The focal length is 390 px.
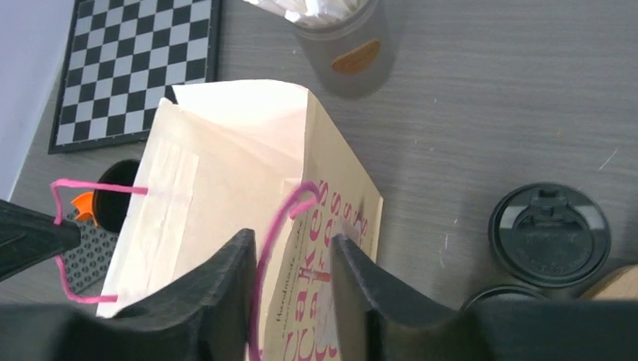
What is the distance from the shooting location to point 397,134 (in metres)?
0.50

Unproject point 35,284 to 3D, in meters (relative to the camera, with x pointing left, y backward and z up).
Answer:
(0.457, -0.596, -0.168)

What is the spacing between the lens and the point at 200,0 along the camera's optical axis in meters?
0.63

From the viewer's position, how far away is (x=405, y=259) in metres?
0.45

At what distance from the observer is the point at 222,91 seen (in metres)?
0.26

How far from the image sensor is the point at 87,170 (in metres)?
0.63

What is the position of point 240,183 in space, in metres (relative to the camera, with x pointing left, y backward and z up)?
(0.060, -0.292, -0.002)

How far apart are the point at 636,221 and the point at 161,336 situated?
49.1 cm

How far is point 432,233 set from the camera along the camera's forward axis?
0.45 m

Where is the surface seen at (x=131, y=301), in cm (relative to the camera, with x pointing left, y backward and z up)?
(12.3, -24.5, -7.9)

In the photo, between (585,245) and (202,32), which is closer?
(585,245)

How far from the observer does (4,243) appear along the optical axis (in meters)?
0.26

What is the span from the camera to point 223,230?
0.28 m

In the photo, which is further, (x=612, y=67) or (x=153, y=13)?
(x=153, y=13)

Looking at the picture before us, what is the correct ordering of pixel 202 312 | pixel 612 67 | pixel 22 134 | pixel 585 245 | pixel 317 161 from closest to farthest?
pixel 202 312
pixel 317 161
pixel 585 245
pixel 612 67
pixel 22 134

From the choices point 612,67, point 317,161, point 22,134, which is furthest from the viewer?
point 22,134

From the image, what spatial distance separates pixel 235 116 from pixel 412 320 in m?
0.23

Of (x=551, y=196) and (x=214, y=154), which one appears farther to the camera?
(x=551, y=196)

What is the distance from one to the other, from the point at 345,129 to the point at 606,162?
0.952ft

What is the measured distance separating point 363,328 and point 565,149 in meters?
0.45

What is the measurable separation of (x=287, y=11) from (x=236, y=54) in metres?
0.28

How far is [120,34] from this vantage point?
66.1 centimetres

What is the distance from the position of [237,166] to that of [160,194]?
0.196ft
